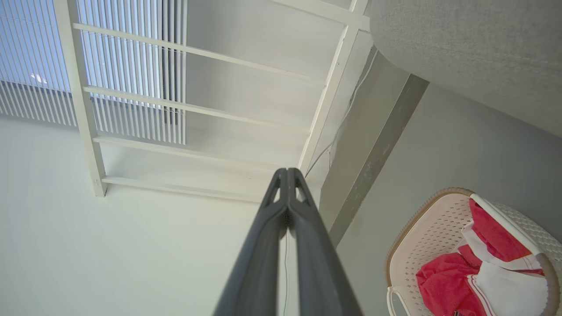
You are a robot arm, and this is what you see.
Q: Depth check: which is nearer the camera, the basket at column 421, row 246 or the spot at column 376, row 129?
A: The basket at column 421, row 246
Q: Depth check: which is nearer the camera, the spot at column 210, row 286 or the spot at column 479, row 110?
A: The spot at column 479, row 110
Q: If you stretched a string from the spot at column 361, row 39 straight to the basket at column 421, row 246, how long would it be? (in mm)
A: 795 mm
